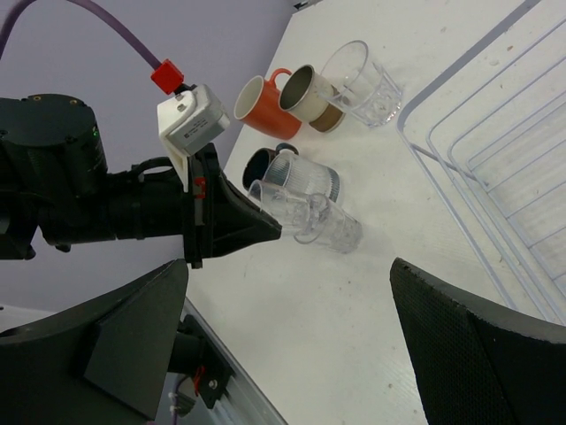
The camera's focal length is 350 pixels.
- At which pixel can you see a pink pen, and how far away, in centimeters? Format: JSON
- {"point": null, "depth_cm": null}
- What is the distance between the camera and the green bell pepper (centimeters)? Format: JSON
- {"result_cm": null}
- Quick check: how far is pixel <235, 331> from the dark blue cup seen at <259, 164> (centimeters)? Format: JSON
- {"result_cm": 27.8}
